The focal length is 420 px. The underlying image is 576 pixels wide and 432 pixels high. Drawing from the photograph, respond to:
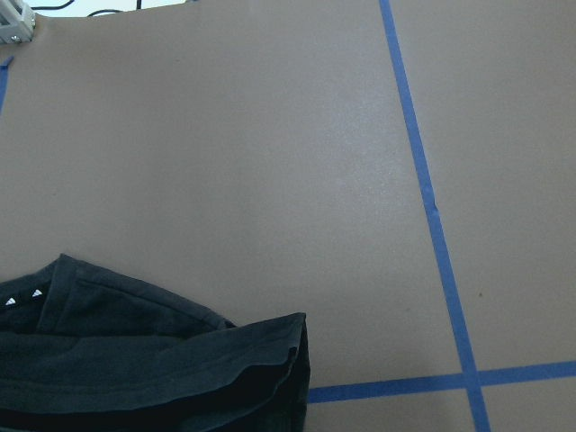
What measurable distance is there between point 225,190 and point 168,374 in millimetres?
153

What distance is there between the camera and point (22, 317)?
328mm

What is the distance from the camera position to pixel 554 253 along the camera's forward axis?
0.32 m

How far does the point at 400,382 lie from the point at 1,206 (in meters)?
0.37

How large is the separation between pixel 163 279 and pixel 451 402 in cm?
23.2

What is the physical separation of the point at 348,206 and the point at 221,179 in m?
0.11

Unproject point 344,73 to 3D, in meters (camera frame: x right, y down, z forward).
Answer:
(0.053, -0.135, 0.397)

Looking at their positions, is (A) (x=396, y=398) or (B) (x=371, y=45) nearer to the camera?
(A) (x=396, y=398)

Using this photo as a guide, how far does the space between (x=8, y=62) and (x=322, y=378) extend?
17.48 inches

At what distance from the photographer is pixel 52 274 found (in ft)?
1.11

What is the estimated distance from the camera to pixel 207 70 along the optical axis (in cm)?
41.2

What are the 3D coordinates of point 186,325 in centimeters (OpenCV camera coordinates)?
(-7.8, 8.4, 31.7)

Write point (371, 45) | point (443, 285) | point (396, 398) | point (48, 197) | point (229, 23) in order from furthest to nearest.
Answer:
point (229, 23) > point (371, 45) > point (48, 197) > point (443, 285) > point (396, 398)

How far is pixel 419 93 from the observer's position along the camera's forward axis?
0.38 metres

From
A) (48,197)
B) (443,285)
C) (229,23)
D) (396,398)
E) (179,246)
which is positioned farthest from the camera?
(229,23)

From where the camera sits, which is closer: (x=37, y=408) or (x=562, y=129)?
(x=37, y=408)

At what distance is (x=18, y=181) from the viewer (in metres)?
0.38

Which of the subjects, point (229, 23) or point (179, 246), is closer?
point (179, 246)

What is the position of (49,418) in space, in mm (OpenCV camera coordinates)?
(-171, 146, 295)

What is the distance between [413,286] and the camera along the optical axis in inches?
12.45

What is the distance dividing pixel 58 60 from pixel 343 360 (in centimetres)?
40.9

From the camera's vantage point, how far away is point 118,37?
1.441 feet

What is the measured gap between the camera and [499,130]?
1.183ft
